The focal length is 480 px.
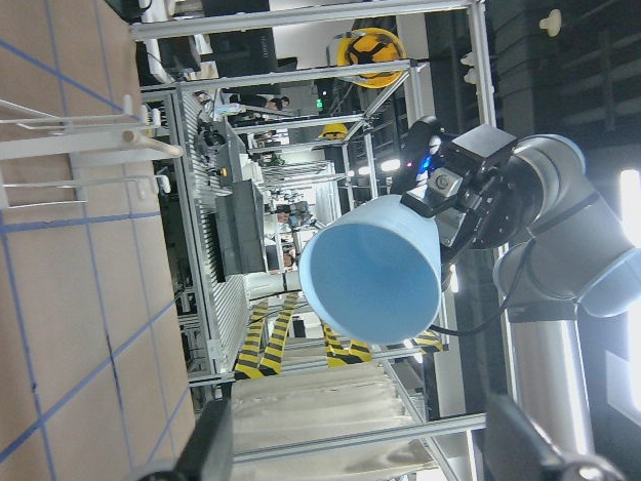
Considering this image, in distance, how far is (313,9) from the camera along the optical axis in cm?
128.5

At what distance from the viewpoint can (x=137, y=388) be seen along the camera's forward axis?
949 mm

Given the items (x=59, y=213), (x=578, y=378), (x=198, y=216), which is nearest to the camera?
(x=578, y=378)

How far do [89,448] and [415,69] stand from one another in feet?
5.834

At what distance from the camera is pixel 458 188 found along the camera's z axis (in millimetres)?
347

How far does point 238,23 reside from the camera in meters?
1.265

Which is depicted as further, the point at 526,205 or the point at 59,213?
the point at 59,213

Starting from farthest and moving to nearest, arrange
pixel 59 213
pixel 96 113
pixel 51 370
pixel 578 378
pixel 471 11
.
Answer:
pixel 471 11 → pixel 96 113 → pixel 59 213 → pixel 51 370 → pixel 578 378

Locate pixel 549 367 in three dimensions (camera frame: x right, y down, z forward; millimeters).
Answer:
(266, 148, 552)

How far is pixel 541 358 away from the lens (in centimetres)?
55.6

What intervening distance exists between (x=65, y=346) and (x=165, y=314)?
54.1cm

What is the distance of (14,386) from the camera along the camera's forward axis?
21.55 inches

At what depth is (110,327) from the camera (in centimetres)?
84.9

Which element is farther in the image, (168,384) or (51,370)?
(168,384)

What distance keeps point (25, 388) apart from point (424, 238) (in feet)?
1.718

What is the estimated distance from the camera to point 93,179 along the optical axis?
0.843m

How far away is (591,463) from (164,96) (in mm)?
1922

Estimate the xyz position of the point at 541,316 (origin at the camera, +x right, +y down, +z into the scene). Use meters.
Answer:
(0.258, 0.089, 0.557)

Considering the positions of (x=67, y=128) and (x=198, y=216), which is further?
(x=198, y=216)

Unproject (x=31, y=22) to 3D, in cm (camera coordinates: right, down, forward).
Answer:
(-42.9, -32.4, 70.2)

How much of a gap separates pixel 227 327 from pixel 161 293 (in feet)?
3.217

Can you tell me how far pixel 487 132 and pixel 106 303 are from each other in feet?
2.348

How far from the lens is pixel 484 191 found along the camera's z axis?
1.241 ft
